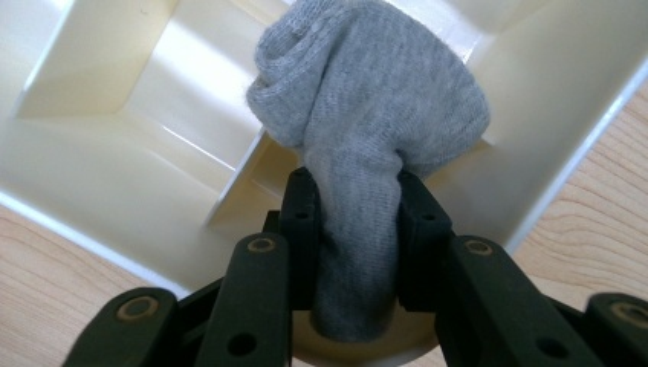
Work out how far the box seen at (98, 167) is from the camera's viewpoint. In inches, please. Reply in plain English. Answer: Seen from the camera, the box seen at (98, 167) lies at a depth of 3.5 in.
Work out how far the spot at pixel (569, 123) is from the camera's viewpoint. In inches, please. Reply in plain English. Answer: Seen from the camera, the spot at pixel (569, 123) lies at a depth of 2.8 in.
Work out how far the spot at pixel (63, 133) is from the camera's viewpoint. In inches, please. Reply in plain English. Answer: Seen from the camera, the spot at pixel (63, 133) lies at a depth of 3.7 in.
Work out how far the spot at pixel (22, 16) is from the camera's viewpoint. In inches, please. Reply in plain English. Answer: Seen from the camera, the spot at pixel (22, 16) lies at a depth of 4.9 in.
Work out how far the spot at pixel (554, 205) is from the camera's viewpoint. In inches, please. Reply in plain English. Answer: Seen from the camera, the spot at pixel (554, 205) lies at a depth of 5.9 in.
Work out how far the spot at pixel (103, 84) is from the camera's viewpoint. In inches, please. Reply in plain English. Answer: Seen from the camera, the spot at pixel (103, 84) lies at a depth of 4.4 in.
